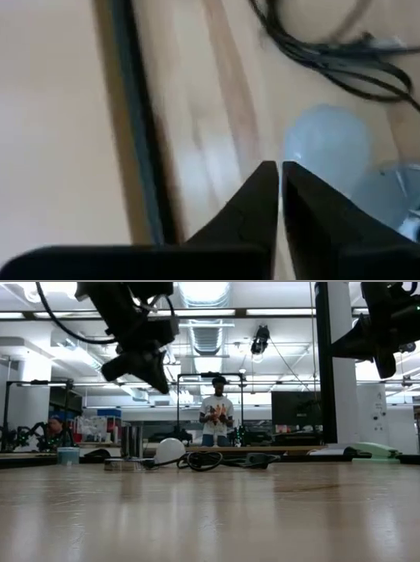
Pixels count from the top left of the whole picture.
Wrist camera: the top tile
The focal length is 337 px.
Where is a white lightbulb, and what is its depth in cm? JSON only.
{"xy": [327, 140], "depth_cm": 24.7}
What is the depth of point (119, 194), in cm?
40.9
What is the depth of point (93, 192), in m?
0.448
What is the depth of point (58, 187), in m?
0.514
